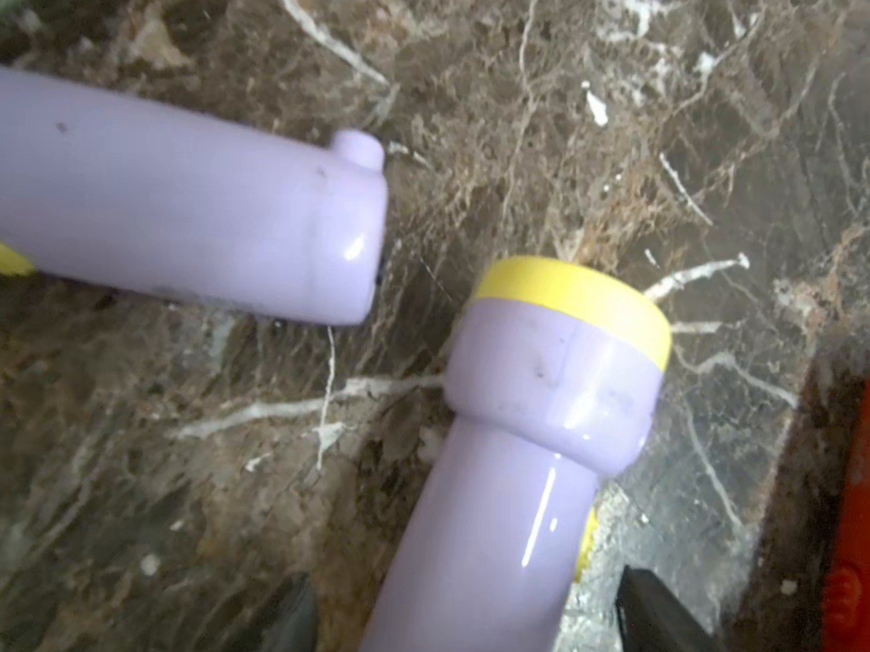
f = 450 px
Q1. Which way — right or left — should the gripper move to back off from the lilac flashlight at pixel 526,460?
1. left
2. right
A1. 1

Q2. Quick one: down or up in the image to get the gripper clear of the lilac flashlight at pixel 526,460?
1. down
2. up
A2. 1

